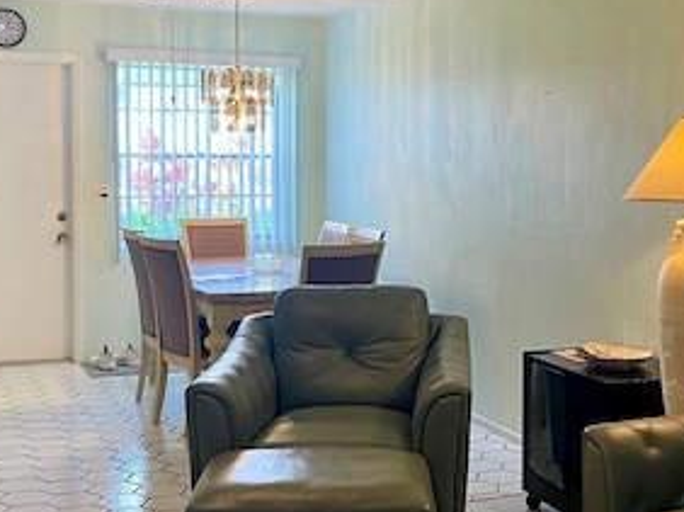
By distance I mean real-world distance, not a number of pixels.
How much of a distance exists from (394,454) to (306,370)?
0.78m

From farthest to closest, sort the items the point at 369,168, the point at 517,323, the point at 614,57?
the point at 369,168, the point at 517,323, the point at 614,57

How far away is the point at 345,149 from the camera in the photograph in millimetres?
7842

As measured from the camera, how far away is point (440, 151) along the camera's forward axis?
632 cm

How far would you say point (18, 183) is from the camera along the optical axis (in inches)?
296

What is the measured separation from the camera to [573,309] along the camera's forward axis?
5023 mm

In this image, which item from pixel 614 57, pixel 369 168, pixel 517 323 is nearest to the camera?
pixel 614 57

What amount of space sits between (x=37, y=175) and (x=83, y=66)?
2.52ft

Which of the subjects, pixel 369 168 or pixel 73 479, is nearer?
pixel 73 479

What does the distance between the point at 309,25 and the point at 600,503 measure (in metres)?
5.49

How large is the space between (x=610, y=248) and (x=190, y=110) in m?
3.84

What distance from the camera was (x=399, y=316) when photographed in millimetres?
4439

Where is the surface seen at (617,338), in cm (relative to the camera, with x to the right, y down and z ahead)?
(115, 34, 469)

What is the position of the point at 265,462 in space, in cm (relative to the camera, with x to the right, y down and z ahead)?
(-23, 63, 353)

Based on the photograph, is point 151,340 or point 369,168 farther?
point 369,168

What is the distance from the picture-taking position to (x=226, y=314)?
5708mm

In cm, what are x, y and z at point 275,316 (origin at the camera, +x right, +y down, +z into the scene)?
(-25, 23, 445)

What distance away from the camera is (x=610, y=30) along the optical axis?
4.70m

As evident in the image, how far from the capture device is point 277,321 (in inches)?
175

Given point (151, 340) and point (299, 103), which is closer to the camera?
point (151, 340)

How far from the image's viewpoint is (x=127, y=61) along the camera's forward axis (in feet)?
24.8

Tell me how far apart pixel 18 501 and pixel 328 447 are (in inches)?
64.9

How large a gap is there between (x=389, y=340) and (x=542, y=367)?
1.96 feet
